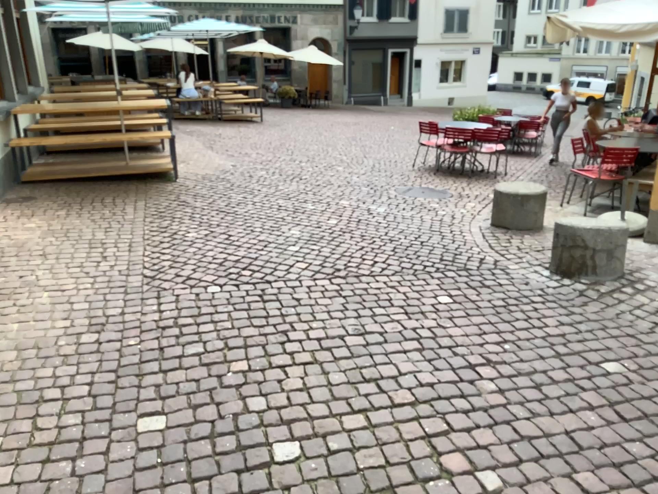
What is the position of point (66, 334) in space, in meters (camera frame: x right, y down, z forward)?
(-1.41, 0.48, 2.98)

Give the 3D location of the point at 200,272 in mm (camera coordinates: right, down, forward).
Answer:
(-881, 182, 3883)

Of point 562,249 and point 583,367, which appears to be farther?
point 562,249

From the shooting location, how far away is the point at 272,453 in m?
2.10

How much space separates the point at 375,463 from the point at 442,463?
0.83 feet

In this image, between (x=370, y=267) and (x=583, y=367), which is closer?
(x=583, y=367)

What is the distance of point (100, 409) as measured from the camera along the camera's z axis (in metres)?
2.35

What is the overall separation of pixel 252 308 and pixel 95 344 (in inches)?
35.6

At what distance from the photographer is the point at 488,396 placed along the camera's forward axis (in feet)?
8.14

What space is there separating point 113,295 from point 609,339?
9.77 ft

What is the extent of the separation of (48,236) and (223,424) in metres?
3.08

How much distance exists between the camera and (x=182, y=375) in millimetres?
2611

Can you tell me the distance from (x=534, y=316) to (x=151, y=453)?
235 centimetres

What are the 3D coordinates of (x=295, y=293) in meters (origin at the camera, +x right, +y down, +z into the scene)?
(-0.18, 0.30, 3.57)

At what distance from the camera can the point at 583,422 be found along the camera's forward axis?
7.58ft

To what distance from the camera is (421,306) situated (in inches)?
135

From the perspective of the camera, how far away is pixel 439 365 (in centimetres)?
273

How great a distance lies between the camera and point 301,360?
2752 mm

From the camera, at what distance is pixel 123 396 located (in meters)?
2.44

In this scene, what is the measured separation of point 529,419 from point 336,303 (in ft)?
4.65
